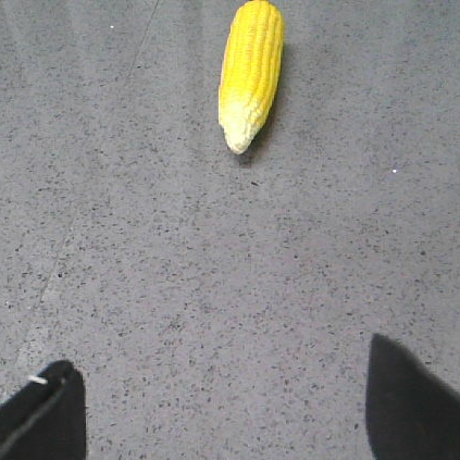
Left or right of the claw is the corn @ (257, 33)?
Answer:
right
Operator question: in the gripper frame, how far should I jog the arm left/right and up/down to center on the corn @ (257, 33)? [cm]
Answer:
right: 2.6cm / up: 8.1cm
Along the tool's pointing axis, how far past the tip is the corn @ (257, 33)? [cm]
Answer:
about 38.1cm
